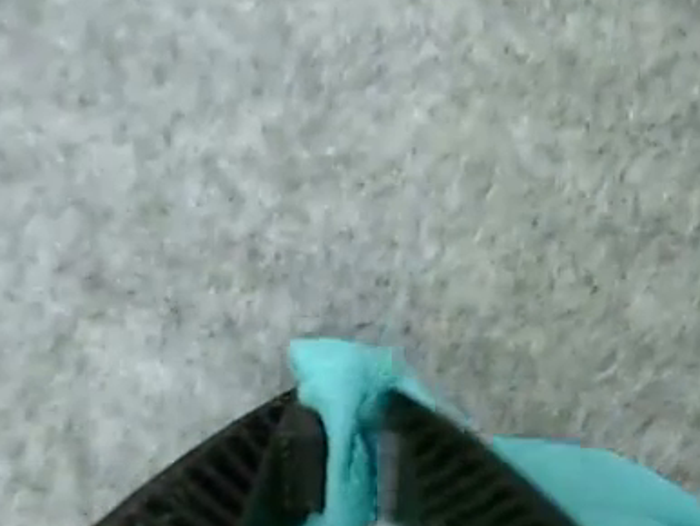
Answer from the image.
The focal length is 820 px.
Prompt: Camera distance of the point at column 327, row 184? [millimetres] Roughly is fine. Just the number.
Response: 119

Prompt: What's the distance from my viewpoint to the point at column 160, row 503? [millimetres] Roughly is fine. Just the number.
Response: 100

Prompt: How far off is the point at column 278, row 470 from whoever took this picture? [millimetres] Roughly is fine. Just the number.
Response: 112

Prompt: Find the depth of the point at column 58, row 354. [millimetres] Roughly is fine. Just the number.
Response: 116

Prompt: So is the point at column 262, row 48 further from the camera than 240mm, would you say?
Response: no

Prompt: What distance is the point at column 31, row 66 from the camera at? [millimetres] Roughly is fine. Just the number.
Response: 113

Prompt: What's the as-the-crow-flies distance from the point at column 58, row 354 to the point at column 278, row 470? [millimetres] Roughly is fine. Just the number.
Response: 35

